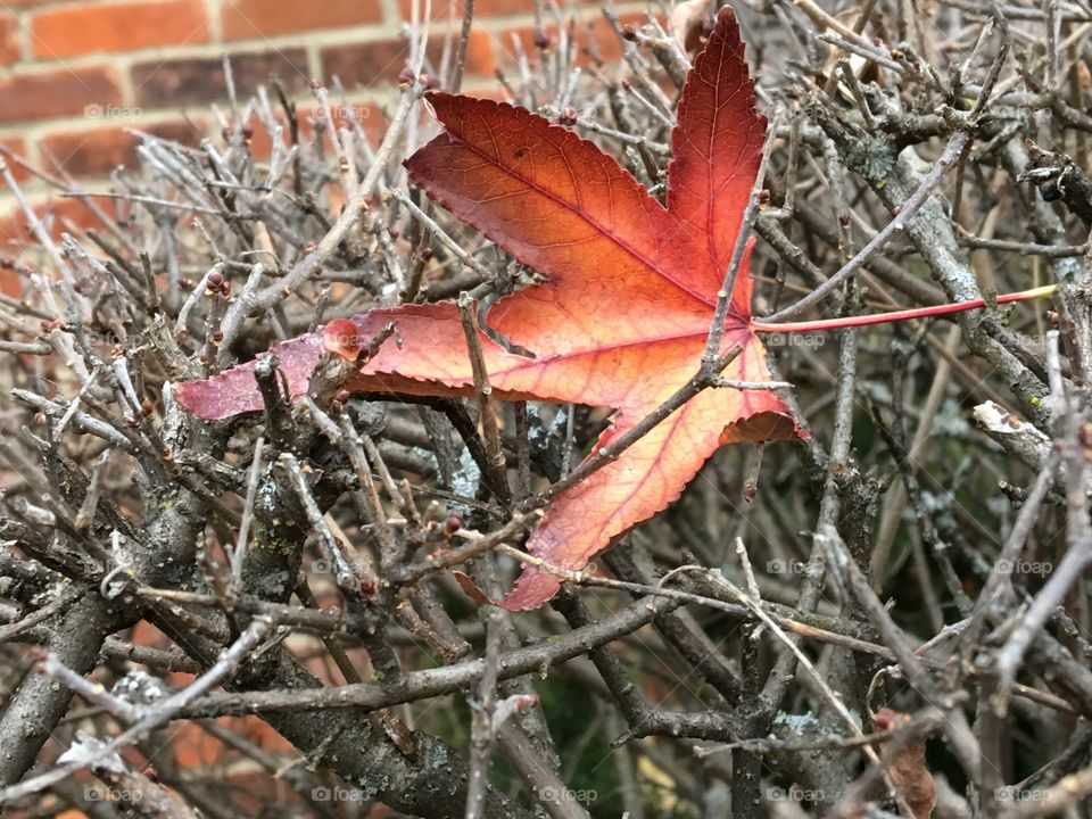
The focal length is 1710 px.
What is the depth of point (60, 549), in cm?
82.6
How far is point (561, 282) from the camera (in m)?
0.914
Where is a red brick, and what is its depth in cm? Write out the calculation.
Position in the image: (211, 77)
Edges: (133, 87), (306, 66)
Apparent span = sqrt((306 - 133)**2 + (87 - 66)**2) = 174 px
True span ~ 20.0 cm
Depth = focal length * true span / apparent span = 1710 * 20.0 / 174 = 196.6 cm
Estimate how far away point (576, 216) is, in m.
0.905
